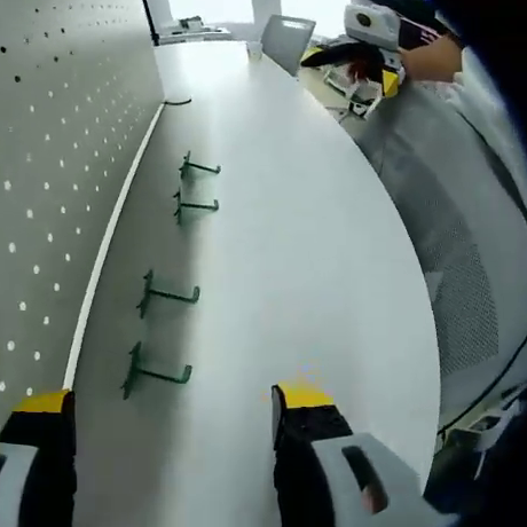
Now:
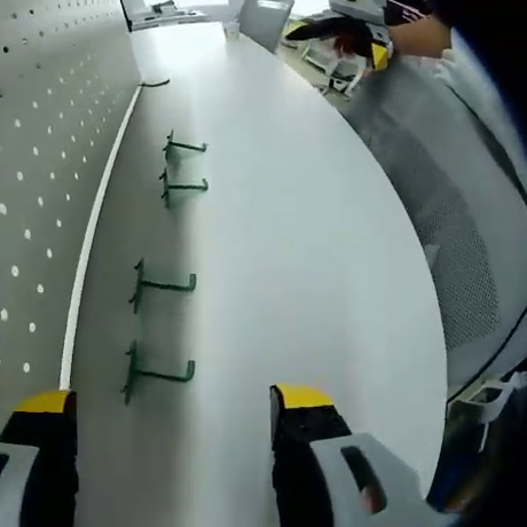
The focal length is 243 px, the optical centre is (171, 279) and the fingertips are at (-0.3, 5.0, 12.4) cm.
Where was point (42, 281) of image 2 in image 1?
[59, 280]
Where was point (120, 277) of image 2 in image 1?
[130, 285]
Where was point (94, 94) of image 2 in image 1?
[118, 113]
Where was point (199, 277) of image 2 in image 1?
[204, 289]
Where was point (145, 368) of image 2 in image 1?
[146, 368]
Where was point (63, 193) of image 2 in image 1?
[84, 203]
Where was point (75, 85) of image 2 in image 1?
[100, 104]
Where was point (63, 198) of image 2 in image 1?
[84, 209]
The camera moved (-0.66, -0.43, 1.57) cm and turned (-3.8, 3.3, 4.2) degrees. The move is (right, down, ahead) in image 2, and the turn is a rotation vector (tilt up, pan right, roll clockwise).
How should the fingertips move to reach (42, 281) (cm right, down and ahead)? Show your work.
Same point in image 1: (59, 280)
Lens distortion: too large to triangulate
Depth by eye ~ 14.5 cm
Right of the camera ~ -8.5 cm
Down from the camera ~ 0.1 cm
Offset = (right, down, depth) - fingertips = (-8.5, 0.1, 14.5) - (-0.3, 5.0, 12.4) = (-8.2, -4.9, 2.1) cm
Would the fingertips close on that exact spot? no
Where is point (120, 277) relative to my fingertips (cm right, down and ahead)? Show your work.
Same point in image 1: (130, 285)
Lens distortion: small
Without the rotation = (130, 285) rotated by (3.8, -3.3, -4.2) degrees = (115, 272)
Disparity in x = 115 - 120 = -5 px, too small to triangulate
Depth by eye ~ 19.3 cm
Right of the camera = (x - centre x) * depth / focal length = (120 - 171) * 19.3 / 243 = -4.1 cm
Down from the camera = (y - centre y) * depth / focal length = (277 - 279) * 19.3 / 243 = -0.2 cm
Offset = (right, down, depth) - fingertips = (-4.1, -0.2, 19.3) - (-0.3, 5.0, 12.4) = (-3.8, -5.2, 6.9) cm
Would the fingertips close on that exact spot? no
